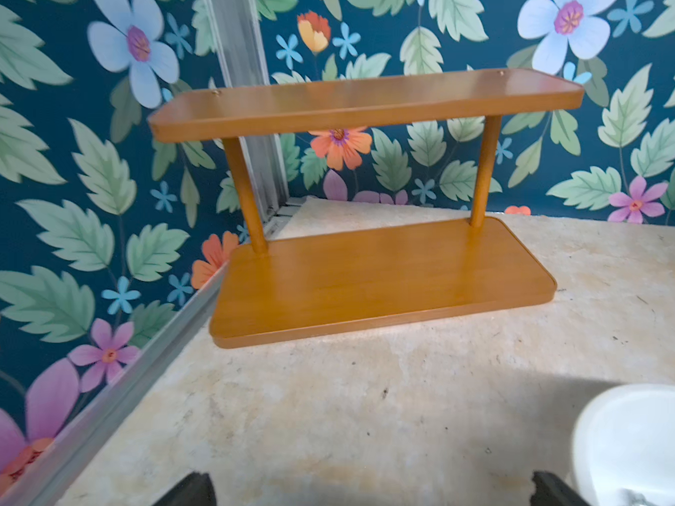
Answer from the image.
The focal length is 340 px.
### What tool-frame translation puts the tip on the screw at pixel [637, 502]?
right by 139 millimetres, then down by 84 millimetres, then forward by 51 millimetres

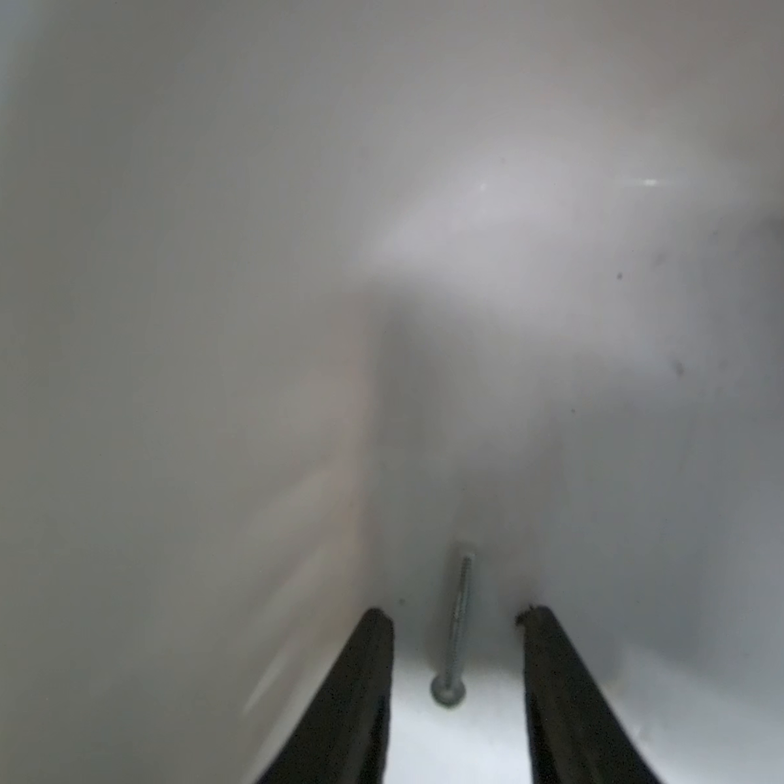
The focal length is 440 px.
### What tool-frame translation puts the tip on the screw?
right by 3 millimetres, then down by 14 millimetres, then back by 1 millimetre

